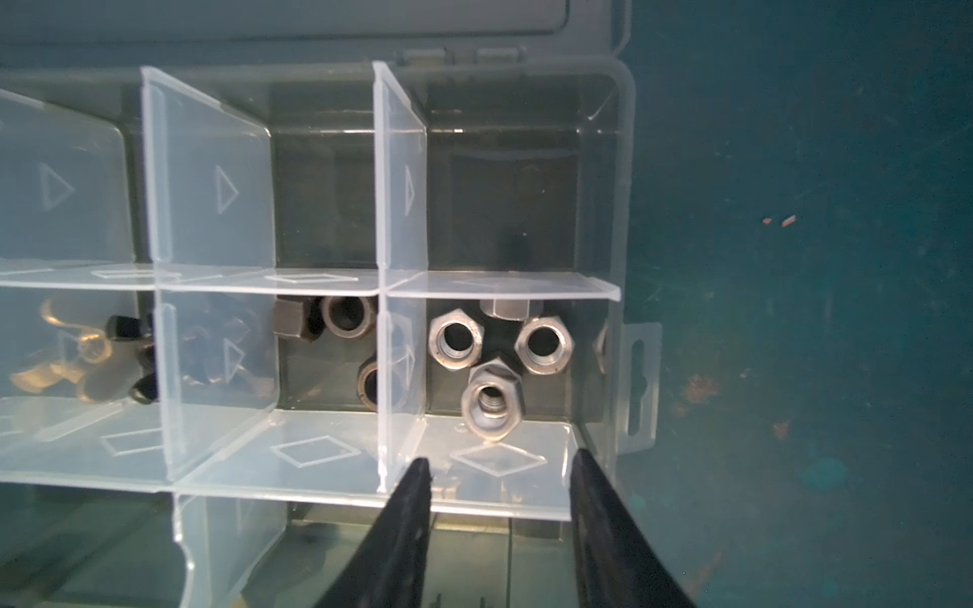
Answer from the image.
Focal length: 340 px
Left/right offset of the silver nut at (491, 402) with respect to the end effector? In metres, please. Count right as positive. -0.002
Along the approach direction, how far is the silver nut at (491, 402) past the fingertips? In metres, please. 0.052
